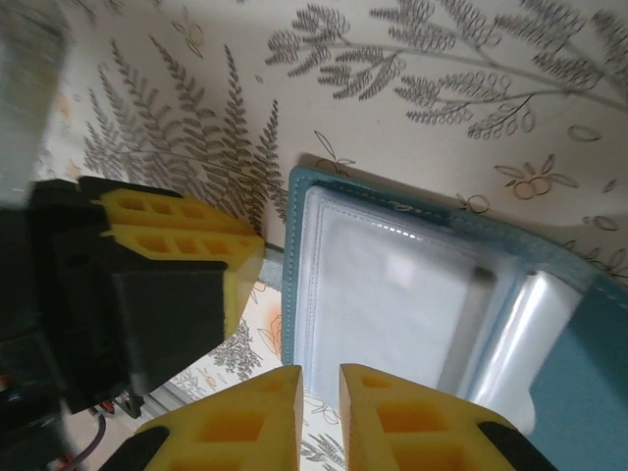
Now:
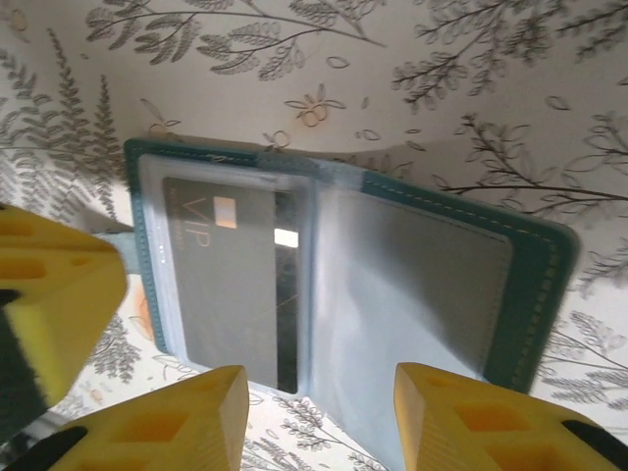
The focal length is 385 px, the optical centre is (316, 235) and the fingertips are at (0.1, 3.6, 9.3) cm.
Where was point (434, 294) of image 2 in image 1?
out of view
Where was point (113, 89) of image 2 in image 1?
[284, 116]
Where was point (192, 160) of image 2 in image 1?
[370, 203]
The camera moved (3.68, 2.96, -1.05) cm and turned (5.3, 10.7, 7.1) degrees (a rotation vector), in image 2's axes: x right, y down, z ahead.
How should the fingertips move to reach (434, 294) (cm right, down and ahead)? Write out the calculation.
Match in image 1: out of view, so can't triangulate
Estimated depth ~ 11.7 cm
Right of the camera = (x - centre x) * depth / focal length = (434 - 316) * 11.7 / 385 = 3.6 cm
Down from the camera = (y - centre y) * depth / focal length = (294 - 235) * 11.7 / 385 = 1.8 cm
From the fingertips = (right, down, depth) - fingertips = (3.6, 1.8, 11.7) - (0.1, 3.6, 9.3) = (3.5, -1.8, 2.4) cm
Between the fingers? no
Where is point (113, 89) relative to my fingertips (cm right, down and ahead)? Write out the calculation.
Match in image 1: (284, 116)
Lens distortion: small
Corrected for the turn = (284, 116) rotated by (-5.3, -10.7, -7.1) degrees = (199, 160)
Shift in x = 199 - 113 = 86 px
Pixels from centre = 199 - 316 = -117 px
Depth = (focal length * move right - pixels from centre * move ahead) / shift = (385 * 3.68 - (-117) * (-1.05)) / 86 = (1416.8 - 122.85) / 86 = 1293.95 / 86 = 15.0 cm
Right of the camera ~ -8.0 cm
Down from the camera ~ -5.8 cm
From the fingertips = (right, down, depth) - fingertips = (-8.0, -5.8, 15.0) - (0.1, 3.6, 9.3) = (-8.1, -9.4, 5.7) cm
Between the fingers? no
